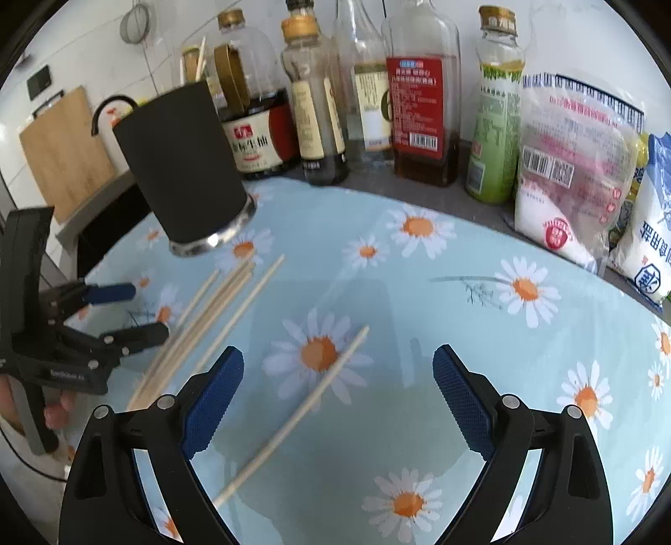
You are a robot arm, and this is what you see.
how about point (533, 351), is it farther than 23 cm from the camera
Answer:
No.
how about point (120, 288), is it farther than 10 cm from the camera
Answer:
Yes.
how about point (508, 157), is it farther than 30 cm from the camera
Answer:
No.
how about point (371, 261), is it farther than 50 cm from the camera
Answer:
No.
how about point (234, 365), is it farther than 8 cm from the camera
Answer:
Yes.
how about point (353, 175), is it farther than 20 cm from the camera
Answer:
Yes.
